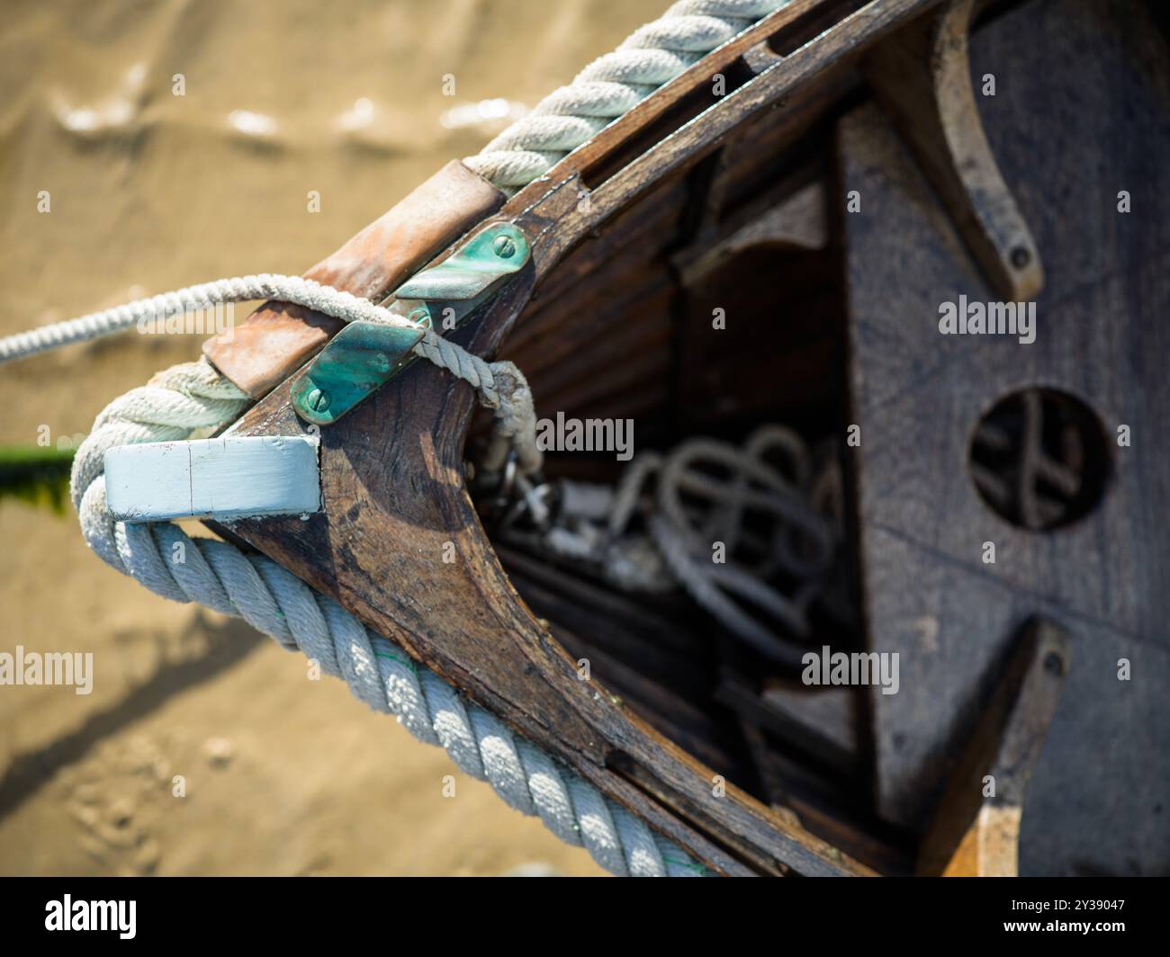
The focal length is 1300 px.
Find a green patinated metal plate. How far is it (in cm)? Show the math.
Position in the image: (421, 309)
Opposite edges: (297, 412), (522, 232)
Apparent size = √((522 - 297)² + (412 - 232)²) = 288 px
Physical size ≈ 14.1 cm
Distance = focal length × physical size / apparent size = 1300 × 14.1 / 288 = 63.6 cm
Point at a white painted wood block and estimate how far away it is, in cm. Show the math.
Position in the image: (213, 478)
Opposite edges: (105, 485), (319, 473)
Apparent size = √((319 - 105)² + (485 - 473)²) = 214 px
Physical size ≈ 10.2 cm
Distance = focal length × physical size / apparent size = 1300 × 10.2 / 214 = 62.0 cm
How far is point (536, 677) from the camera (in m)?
0.659
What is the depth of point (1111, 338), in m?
0.849
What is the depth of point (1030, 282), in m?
0.822
